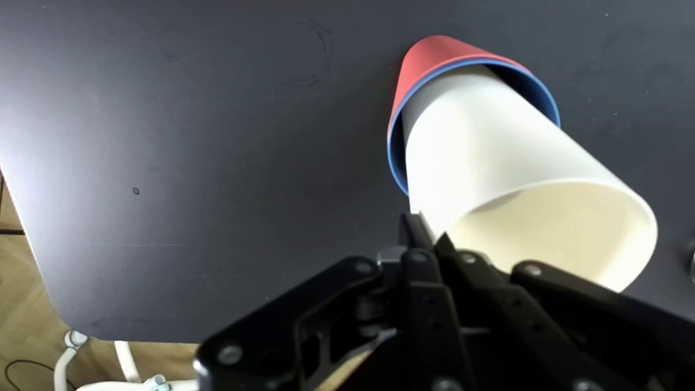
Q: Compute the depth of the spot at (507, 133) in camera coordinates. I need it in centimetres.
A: 15.6 cm.
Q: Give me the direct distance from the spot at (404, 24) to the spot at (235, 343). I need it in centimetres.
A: 31.4 cm.
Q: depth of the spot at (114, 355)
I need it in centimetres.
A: 158.1 cm.
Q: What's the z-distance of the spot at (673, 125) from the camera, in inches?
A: 14.7 in.
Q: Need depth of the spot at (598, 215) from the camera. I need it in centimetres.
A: 16.9 cm.
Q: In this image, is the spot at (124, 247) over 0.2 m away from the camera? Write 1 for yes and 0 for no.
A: 1
